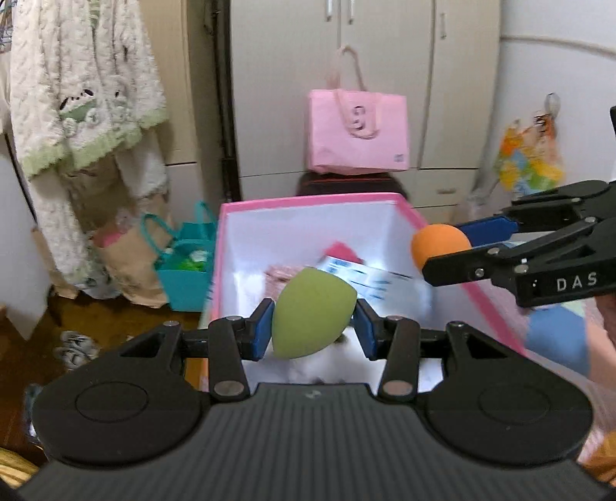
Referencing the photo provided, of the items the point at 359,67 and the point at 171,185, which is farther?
the point at 171,185

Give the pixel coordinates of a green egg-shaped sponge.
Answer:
(312, 312)

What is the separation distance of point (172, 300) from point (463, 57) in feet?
4.494

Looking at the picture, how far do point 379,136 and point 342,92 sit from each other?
0.595 ft

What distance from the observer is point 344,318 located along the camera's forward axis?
0.140 meters

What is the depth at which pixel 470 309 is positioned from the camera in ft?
0.697

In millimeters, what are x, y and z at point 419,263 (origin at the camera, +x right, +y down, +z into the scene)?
(68, 16, 172)

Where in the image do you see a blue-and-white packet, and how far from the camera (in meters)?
[357,273], 0.279 meters

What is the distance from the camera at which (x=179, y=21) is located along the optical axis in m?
0.698

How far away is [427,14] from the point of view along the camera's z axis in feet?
2.356

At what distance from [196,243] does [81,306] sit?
0.818m

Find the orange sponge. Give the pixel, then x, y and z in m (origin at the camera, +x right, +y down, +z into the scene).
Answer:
(439, 244), at (0.079, 0.004, 0.164)

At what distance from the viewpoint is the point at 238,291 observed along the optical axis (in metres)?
0.332

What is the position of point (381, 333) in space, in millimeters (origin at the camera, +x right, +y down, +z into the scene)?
(28, 38, 108)

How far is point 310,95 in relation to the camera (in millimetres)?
816

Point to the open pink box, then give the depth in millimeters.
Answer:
[308,200], 312 millimeters

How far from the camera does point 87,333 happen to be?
3.021ft

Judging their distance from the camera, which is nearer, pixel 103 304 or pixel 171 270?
pixel 171 270

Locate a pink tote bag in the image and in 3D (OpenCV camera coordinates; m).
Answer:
(355, 133), at (0.137, -0.322, 0.838)

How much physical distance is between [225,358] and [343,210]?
0.268 m

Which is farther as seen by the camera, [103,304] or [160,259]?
[103,304]

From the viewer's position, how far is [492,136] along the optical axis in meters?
1.014
